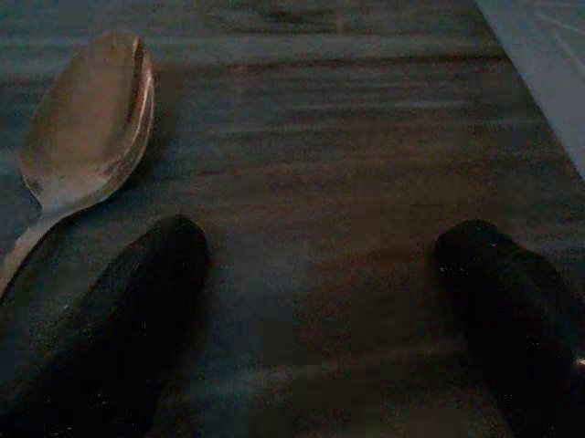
**Question:** What's the distance from my viewpoint to the spoon @ (87, 119)? Tell me briefly.
**Answer:** The spoon @ (87, 119) lies at roughly 4.5 in from the camera.

**Question:** Is the point at (101, 185) nearer to the point the photo was taken from than the point at (523, 141)?
**Answer:** Yes

**Question:** What's the z-distance of the point at (579, 273) from the camera? Tell me briefly.
**Answer:** From where the picture was taken, the point at (579, 273) is about 4.0 in away.

**Question:** I'm wondering how far the point at (523, 141) is from the spoon @ (87, 119). Tell me briefly.
**Answer:** The vector from the spoon @ (87, 119) to the point at (523, 141) has a length of 5.7 in.

**Question:** Is the point at (44, 280) less than 5 in from the camera?
**Answer:** Yes

**Question:** Is the camera more than 4 in away from the point at (225, 57)?
**Answer:** Yes

**Question:** What depth would a depth sensor at the camera report for the point at (126, 225)? Tell me briefly.
**Answer:** The point at (126, 225) lies at roughly 4.0 in from the camera.

**Question:** What is the direct line distance between the point at (579, 273) and the point at (225, 57)? Tell me briefly.
**Answer:** Straight-line distance, the point at (579, 273) to the point at (225, 57): 5.6 in.

